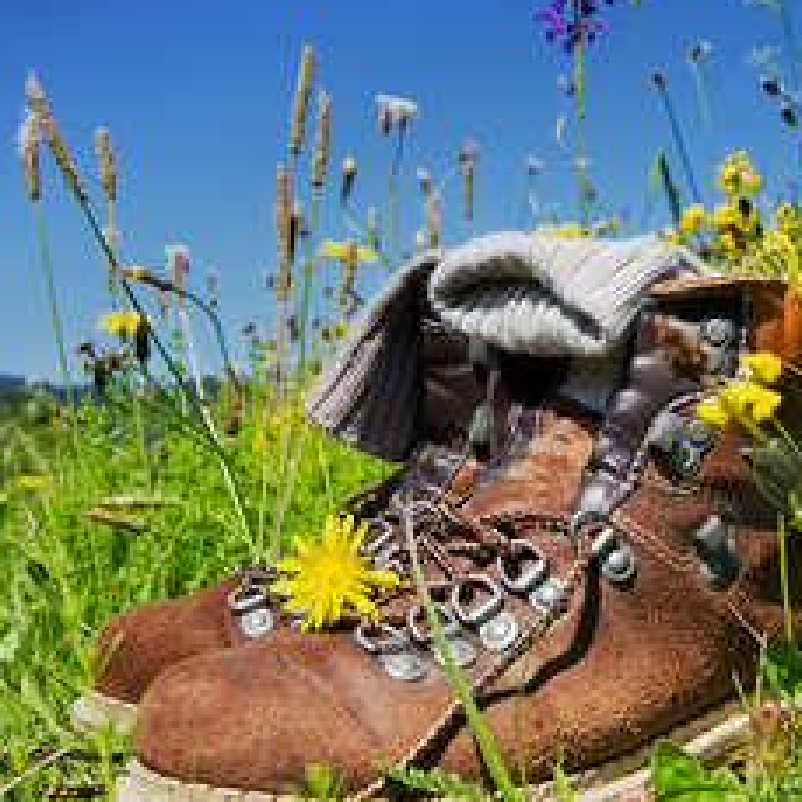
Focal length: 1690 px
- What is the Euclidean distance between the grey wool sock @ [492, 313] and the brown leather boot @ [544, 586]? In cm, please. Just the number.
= 14.3
